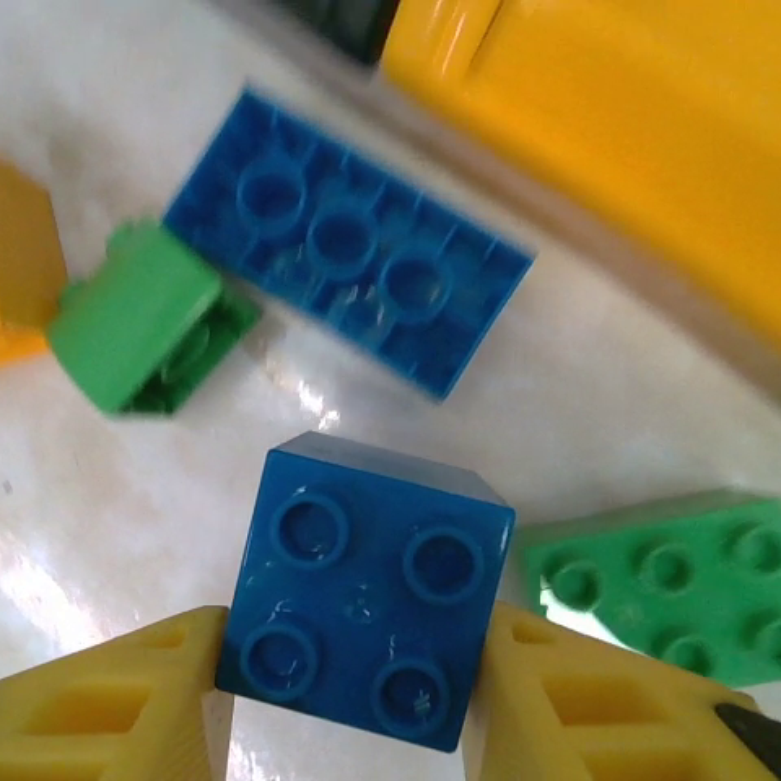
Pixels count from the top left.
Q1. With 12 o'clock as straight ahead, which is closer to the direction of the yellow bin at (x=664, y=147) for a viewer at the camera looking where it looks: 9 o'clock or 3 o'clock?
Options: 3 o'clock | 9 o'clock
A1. 3 o'clock

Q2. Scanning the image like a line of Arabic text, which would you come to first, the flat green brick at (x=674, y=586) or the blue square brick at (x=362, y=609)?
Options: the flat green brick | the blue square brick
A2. the flat green brick

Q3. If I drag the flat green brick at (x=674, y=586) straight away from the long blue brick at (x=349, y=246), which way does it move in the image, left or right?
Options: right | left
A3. right

